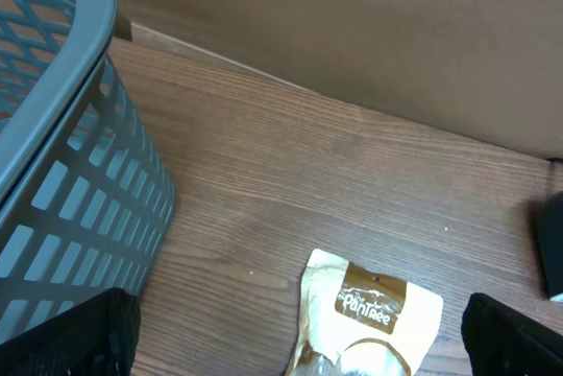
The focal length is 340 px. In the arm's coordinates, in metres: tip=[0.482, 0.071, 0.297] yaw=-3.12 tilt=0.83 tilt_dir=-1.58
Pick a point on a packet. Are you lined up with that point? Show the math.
Packet: at (369, 318)
Spot straight below the gripper: (286, 319)
Error right in the image: about 0.088 m
Error up in the image: about 0.002 m
Image right, in the arm's axes = (cos(yaw), sin(yaw)) = (cos(-3.12), sin(-3.12)) = (-1.000, -0.022)
Image up, in the arm's axes = (-sin(yaw), cos(yaw)) = (0.022, -1.000)
Move = error right * image right + error up * image up = 0.088 * (-1.000, -0.022) + 0.002 * (0.022, -1.000) = (-0.088, -0.004) m
Goal = tip + move = (0.482, 0.071) + (-0.088, -0.004) = (0.394, 0.067) m
Distance to move = sqrt((-0.088)^2 + (-0.004)^2) = 0.088 m
Lined up (within 0.02 m)? 0.088 >= 0.02, so no
